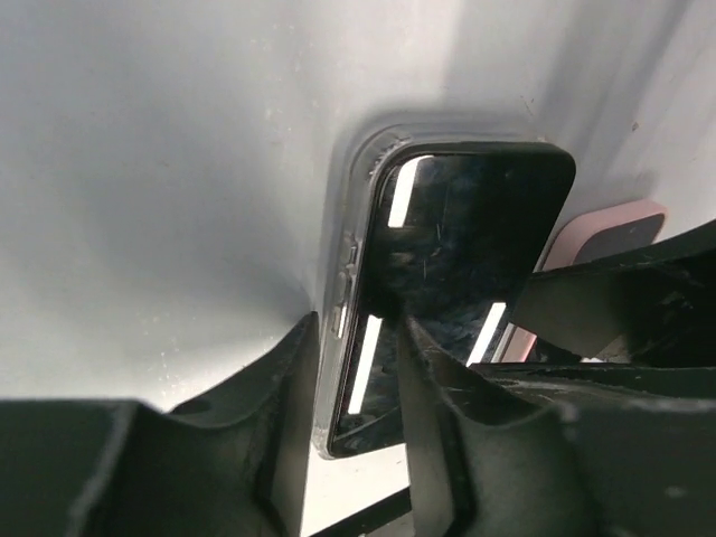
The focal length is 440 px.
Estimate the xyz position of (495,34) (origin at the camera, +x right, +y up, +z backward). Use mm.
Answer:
(38, 67, -122)

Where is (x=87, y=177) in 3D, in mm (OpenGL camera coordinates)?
(-58, 20, -92)

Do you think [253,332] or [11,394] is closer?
[11,394]

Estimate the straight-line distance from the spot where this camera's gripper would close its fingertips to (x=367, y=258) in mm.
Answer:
28

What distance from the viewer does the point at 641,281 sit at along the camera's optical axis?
0.167 meters

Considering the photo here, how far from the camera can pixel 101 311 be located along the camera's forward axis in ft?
0.365

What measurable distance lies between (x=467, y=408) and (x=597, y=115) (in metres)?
0.146

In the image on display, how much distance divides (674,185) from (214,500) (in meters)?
0.269

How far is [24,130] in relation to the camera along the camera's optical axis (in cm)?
8.2

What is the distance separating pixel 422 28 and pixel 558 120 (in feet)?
0.239

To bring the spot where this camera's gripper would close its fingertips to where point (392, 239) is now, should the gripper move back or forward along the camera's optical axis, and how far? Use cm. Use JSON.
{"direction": "back", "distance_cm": 1.9}

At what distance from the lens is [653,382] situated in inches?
5.07

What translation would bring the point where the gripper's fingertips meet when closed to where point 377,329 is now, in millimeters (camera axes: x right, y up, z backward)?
(7, -2, -4)

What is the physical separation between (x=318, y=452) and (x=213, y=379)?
0.072 meters

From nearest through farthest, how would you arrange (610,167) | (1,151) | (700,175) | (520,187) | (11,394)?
1. (1,151)
2. (11,394)
3. (520,187)
4. (610,167)
5. (700,175)

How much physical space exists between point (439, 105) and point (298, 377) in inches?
3.44

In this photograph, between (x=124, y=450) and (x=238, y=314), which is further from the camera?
(x=238, y=314)

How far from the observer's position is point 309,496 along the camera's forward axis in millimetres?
234

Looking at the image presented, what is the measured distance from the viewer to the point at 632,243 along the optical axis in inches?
8.64

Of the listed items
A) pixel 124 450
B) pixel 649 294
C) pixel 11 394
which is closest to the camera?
pixel 124 450

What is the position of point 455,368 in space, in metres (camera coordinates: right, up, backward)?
(0.021, -0.021, -0.095)

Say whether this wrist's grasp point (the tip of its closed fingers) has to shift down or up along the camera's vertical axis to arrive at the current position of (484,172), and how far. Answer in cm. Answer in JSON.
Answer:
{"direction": "up", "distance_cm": 4.7}

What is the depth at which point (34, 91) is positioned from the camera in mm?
80

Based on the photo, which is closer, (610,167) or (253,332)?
(253,332)

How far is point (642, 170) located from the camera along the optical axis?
0.207 meters

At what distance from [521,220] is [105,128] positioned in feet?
0.401

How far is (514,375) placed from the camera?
0.151 metres
